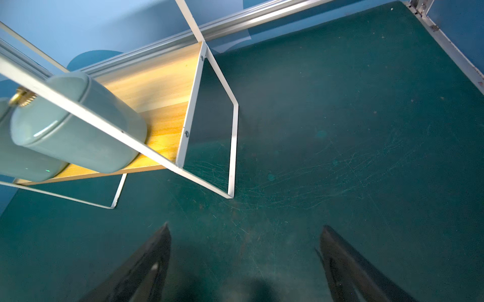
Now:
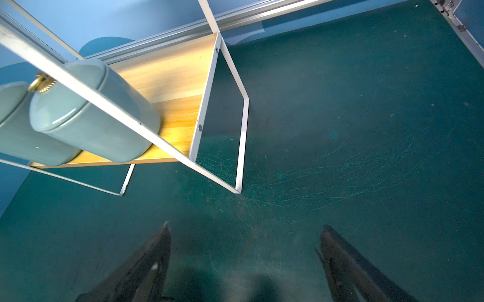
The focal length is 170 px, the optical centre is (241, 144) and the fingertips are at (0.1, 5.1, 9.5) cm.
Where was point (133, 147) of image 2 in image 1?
[120, 156]
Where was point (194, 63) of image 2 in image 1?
[180, 71]
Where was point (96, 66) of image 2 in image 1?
[78, 78]
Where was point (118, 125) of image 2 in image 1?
[103, 136]
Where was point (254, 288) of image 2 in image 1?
[250, 293]
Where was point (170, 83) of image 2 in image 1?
[157, 92]
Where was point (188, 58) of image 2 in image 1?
[174, 67]
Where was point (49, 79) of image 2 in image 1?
[29, 93]
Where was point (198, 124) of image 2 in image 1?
[185, 130]
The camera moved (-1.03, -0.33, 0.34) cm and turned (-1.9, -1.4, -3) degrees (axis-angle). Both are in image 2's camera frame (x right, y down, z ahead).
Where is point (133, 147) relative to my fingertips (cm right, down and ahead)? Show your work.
Same point in image 1: (120, 156)
Lens distortion: small
With the camera's turn undone = (120, 156) rotated by (1.9, 1.4, 3) degrees = (126, 144)
Disparity in x = 126 - 133 = -7 px, too small to triangulate
Estimated depth ~ 18.3 cm
Right of the camera = (x - centre x) * depth / focal length = (133 - 241) * 18.3 / 170 = -11.6 cm
Down from the camera = (y - centre y) * depth / focal length = (147 - 144) * 18.3 / 170 = 0.3 cm
Offset = (right, down, depth) - fingertips = (-11.6, 0.3, 18.3) - (0.1, 5.1, 9.5) = (-11.7, -4.8, 8.8) cm
Between the fingers? no
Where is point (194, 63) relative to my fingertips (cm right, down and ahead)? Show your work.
Same point in image 1: (180, 71)
Lens distortion: small
With the camera's turn undone = (180, 71) rotated by (1.9, 1.4, 3) degrees = (188, 62)
Disparity in x = 188 - 194 = -6 px, too small to triangulate
Estimated depth ~ 24.8 cm
Right of the camera ~ -6.9 cm
Down from the camera ~ -11.0 cm
Offset = (right, down, depth) - fingertips = (-6.9, -11.0, 24.8) - (0.1, 5.1, 9.5) = (-7.0, -16.1, 15.3) cm
Between the fingers? no
